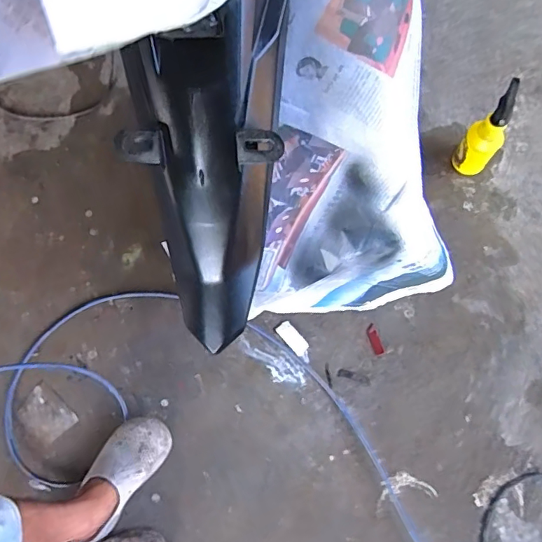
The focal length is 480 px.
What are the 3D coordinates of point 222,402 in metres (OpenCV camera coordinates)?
(-0.105, 0.284, 1.040)

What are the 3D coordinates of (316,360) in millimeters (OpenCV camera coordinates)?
(99, 196, 1054)

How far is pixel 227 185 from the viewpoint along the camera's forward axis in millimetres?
486

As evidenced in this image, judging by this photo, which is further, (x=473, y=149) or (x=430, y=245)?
(x=473, y=149)

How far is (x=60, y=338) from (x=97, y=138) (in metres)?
0.51

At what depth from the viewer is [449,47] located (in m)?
1.27

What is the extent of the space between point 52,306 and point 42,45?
3.463 feet

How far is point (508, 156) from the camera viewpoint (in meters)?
1.18

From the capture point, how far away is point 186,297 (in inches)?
22.36

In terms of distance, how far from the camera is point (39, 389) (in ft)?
3.52

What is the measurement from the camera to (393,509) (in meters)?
0.98

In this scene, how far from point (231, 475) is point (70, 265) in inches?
24.02

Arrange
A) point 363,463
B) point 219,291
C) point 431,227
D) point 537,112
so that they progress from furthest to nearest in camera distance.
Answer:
point 537,112 > point 363,463 > point 431,227 > point 219,291

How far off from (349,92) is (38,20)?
45.0 centimetres

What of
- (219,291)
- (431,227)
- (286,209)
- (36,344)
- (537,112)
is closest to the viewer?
(219,291)

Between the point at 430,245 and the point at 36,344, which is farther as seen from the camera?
the point at 36,344

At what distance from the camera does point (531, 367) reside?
3.424 feet

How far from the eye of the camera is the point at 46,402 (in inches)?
42.06

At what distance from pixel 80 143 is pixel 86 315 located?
0.45m

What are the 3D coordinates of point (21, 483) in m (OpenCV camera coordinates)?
(-0.525, 0.447, 1.015)

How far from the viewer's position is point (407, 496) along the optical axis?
985 mm

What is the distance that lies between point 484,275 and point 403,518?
547mm
